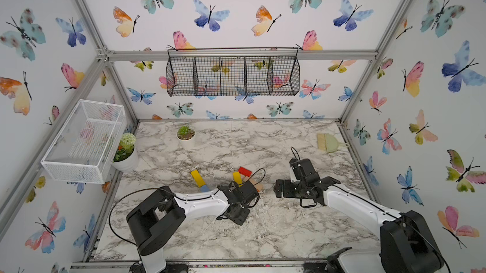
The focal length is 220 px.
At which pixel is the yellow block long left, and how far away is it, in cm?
(200, 183), 98.3 cm
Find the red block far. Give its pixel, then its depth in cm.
(244, 171), 103.2 cm
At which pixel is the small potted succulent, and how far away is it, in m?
(186, 134), 1.058 m
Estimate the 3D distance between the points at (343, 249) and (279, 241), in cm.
22.7
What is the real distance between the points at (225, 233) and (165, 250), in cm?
22.8
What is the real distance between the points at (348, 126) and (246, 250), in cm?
90.5
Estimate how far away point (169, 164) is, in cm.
105.2
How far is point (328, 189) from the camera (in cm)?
60.7
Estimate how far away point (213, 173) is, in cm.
102.0
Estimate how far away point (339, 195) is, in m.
0.576
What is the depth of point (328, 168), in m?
1.039
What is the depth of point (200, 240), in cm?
83.4
